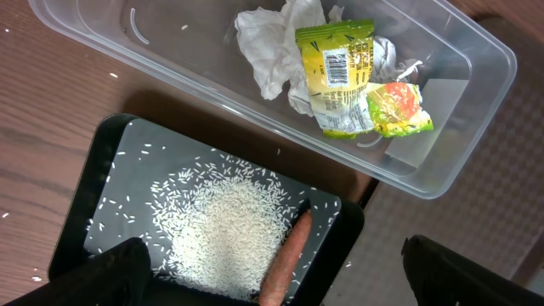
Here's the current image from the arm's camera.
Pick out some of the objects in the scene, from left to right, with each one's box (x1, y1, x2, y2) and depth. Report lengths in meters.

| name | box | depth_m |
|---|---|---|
| clear plastic container | [29, 0, 517, 199] | 0.246 |
| black tray | [48, 114, 364, 305] | 0.271 |
| white rice pile | [150, 156, 291, 301] | 0.307 |
| crumpled white tissue | [235, 0, 326, 116] | 0.250 |
| orange carrot | [258, 210, 312, 306] | 0.313 |
| yellow snack wrapper | [296, 20, 374, 138] | 0.209 |
| brown placemat | [324, 19, 544, 306] | 0.367 |
| yellow snack wrapper | [366, 82, 434, 137] | 0.256 |
| white paper piece | [385, 79, 468, 168] | 0.268 |
| white paper piece | [395, 60, 422, 82] | 0.242 |

